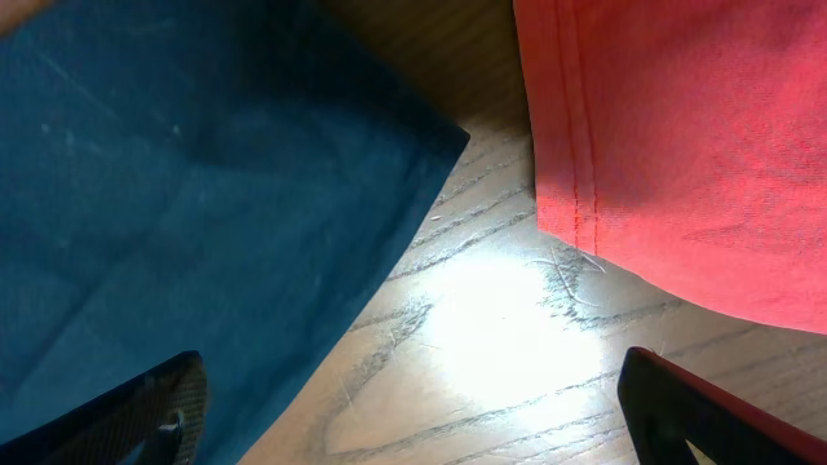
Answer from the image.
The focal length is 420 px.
Operator: What move in the plane perpendicular to the gripper's axis makes the tool tip face the navy cloth at (228, 160) head-on? Round it.
Robot: 3 in left / 1 in up
Operator: Ignoring left-right and up-down, how far ahead of the fingers along the gripper's pointing direction is the navy cloth at (228, 160)? Round it.
Robot: about 4 in
